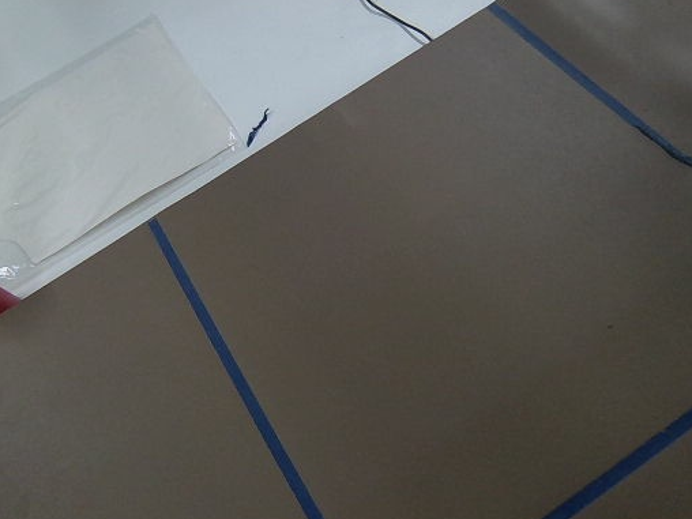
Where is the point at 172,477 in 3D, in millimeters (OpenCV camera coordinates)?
(-134, 168, 487)

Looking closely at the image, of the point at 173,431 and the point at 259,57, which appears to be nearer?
the point at 173,431

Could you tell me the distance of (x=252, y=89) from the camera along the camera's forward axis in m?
0.790

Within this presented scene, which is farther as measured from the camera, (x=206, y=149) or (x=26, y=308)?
(x=206, y=149)

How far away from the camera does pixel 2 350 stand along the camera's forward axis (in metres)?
0.562

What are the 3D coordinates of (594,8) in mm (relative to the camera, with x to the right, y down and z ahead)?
(241, -243, 617)

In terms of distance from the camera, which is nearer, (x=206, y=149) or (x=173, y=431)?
(x=173, y=431)

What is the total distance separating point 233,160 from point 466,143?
29.7 centimetres

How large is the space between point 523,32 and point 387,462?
1.394 feet

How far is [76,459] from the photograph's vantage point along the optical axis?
506 mm

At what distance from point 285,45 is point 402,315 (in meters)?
0.458

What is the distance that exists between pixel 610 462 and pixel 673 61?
1.186 ft

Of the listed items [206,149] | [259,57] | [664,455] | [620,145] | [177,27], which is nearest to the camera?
[664,455]

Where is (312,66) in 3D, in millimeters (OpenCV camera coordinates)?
(-42, -243, 790)

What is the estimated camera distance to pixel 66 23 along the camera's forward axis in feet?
2.985

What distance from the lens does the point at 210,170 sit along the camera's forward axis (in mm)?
747

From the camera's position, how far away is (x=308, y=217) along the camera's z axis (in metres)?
0.569

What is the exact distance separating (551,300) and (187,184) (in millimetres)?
444

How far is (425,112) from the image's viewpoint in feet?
1.964

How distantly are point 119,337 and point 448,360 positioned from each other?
283 mm

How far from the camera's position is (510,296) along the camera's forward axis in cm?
50.4

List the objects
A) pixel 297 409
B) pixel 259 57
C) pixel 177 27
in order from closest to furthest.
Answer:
pixel 297 409
pixel 259 57
pixel 177 27

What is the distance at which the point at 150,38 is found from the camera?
2.833 feet
